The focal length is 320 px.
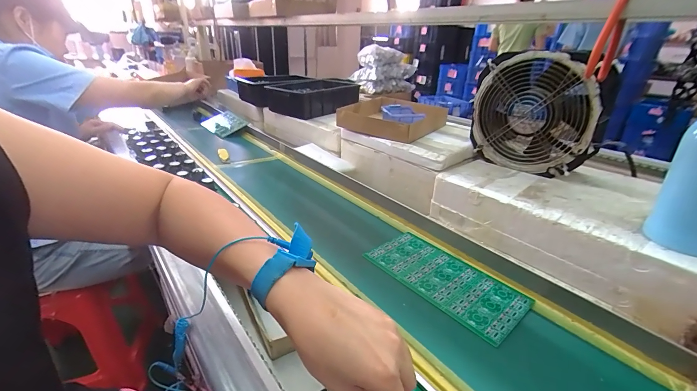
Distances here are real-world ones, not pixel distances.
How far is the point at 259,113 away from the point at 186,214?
986 mm

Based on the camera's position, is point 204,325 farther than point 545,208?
No

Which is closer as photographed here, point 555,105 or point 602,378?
point 602,378

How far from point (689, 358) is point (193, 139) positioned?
112.9cm

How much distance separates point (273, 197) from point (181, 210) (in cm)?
34.8

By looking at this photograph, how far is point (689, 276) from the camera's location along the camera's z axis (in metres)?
0.364

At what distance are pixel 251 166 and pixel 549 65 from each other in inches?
25.46

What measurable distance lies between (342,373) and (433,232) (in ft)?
1.064

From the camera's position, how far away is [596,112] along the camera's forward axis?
0.507m

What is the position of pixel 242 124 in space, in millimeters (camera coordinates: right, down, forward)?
(-342, -232, 1030)

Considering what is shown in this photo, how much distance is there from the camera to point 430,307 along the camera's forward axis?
0.381 metres

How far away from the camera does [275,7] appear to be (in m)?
0.995

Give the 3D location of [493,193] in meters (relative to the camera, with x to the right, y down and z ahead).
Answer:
(0.250, -0.003, 0.549)

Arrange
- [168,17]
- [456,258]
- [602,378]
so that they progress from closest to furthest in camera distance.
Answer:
[602,378], [456,258], [168,17]

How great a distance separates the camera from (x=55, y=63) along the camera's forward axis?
2.373 feet

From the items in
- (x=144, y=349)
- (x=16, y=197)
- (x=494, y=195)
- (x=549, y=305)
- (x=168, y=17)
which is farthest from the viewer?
(x=168, y=17)

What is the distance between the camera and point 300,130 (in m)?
1.038

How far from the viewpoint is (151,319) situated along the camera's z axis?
4.039 feet

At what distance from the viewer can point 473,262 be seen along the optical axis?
0.455 m

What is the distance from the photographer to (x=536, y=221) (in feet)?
1.614

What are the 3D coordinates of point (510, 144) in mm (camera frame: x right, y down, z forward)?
(322, -102, 630)

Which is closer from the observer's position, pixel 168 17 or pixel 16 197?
pixel 16 197

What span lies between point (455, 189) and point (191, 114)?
3.293ft
